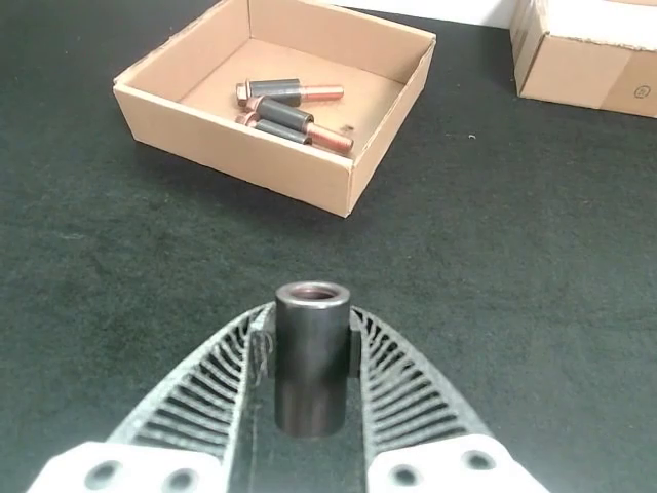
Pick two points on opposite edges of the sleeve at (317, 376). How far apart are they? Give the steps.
Physical size: about 4.0 cm
Edges: (317, 281), (317, 437)
Size in the image = 437 - 281 = 156 px
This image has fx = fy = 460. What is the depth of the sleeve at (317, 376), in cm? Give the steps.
Depth = focal length * physical size / size in the image = 460 * 4.0 / 156 = 11.8 cm
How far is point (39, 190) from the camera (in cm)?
27.6
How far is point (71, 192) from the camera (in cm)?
27.6
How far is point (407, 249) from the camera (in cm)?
26.7
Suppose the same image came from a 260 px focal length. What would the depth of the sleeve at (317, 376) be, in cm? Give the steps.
Depth = focal length * physical size / size in the image = 260 * 4.0 / 156 = 6.7 cm
